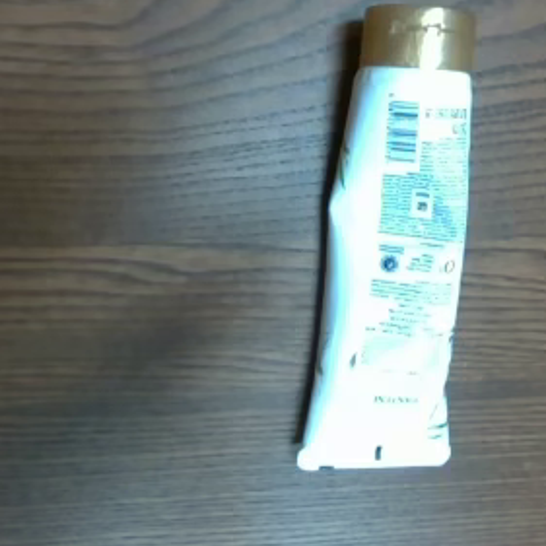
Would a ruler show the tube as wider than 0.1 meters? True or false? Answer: false
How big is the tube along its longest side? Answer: 0.204 meters
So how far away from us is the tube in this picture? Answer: 0.286 meters
